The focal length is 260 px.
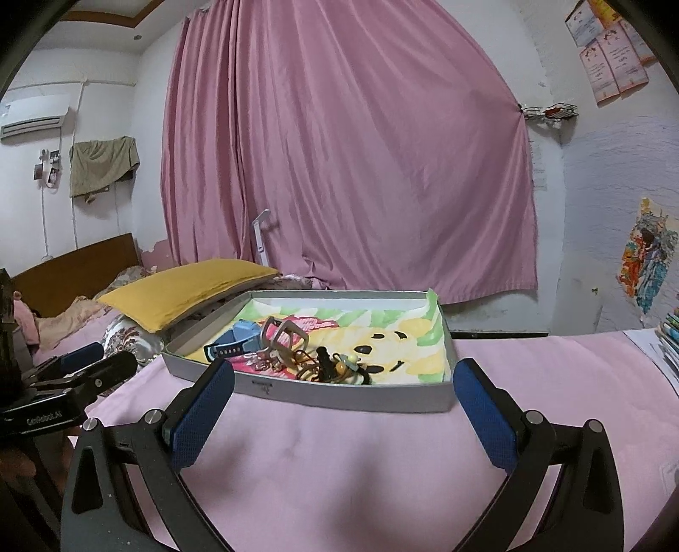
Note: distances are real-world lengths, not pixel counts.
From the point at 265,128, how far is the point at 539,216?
161.5 cm

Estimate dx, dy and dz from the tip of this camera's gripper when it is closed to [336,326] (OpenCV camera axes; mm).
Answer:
(-8, 25, 268)

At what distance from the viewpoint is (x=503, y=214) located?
1.07 m

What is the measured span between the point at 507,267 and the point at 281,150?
1394 millimetres

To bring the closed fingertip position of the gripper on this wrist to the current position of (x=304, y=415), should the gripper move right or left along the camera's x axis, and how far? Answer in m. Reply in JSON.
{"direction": "left", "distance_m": 0.037}

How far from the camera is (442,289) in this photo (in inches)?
51.53

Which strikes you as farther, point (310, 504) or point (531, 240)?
point (531, 240)

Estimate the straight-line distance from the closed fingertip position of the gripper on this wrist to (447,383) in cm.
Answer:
12.1

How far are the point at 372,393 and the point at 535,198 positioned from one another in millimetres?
1382

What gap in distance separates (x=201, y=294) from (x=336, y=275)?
35.89 inches

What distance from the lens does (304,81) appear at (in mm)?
1136

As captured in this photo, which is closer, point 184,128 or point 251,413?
point 251,413

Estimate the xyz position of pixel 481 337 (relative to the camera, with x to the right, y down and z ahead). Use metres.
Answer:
(0.815, 0.299, 1.336)

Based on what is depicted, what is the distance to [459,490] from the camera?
0.13 m

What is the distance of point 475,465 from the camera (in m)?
0.15

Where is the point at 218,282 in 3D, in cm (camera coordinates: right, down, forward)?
(-38.1, -1.3, 75.1)

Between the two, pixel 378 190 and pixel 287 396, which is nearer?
pixel 287 396

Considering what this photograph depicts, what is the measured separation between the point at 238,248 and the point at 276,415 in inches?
61.57

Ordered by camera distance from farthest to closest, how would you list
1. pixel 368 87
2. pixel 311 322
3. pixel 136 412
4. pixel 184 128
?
pixel 184 128, pixel 368 87, pixel 311 322, pixel 136 412

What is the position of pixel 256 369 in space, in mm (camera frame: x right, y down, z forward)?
(-101, 100, 292)

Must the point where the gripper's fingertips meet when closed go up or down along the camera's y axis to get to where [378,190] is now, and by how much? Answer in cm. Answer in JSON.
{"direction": "up", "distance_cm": 51.4}

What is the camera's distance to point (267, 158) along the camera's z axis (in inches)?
54.00

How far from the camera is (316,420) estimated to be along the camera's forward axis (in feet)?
0.72

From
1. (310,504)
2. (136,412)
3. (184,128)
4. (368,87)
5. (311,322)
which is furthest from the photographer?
(184,128)

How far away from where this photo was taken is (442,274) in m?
1.29

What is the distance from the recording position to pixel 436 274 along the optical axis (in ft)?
4.28

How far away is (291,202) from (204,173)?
0.74 meters
